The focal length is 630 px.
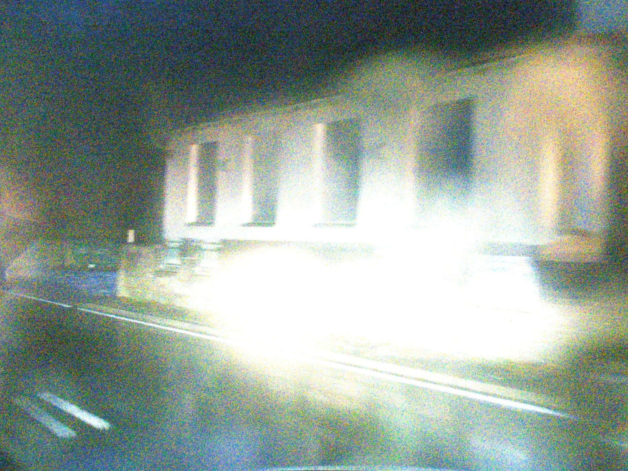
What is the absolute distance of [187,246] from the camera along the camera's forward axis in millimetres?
12908

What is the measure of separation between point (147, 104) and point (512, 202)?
95.3ft

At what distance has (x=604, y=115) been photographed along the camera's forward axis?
30.4 ft

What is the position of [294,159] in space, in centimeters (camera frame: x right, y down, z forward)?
(-39, -143, 1244)

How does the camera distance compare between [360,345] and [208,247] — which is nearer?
[360,345]

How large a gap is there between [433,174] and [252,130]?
490cm

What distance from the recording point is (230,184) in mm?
14105

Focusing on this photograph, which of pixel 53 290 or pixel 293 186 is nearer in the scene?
pixel 293 186

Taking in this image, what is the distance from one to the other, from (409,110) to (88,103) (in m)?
23.8

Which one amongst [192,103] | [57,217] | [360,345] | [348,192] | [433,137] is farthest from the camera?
[57,217]

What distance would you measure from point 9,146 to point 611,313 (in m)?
32.8

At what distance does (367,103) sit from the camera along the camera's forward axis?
1091 cm

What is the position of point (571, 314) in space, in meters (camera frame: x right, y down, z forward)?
(2.75, 0.80, 6.75)

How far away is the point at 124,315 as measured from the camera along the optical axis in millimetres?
12807

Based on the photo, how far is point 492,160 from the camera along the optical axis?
9.02 meters

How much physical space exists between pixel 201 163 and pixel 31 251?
59.4 feet

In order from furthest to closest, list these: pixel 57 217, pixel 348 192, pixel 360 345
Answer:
pixel 57 217, pixel 348 192, pixel 360 345

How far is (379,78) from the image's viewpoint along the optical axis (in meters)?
10.2

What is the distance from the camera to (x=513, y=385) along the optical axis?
6447 mm

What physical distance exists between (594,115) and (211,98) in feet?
89.6

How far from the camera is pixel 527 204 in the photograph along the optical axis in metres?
8.59

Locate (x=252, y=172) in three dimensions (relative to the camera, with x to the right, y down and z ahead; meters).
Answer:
(-1.32, -1.29, 13.69)

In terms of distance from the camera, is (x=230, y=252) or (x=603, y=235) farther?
(x=230, y=252)
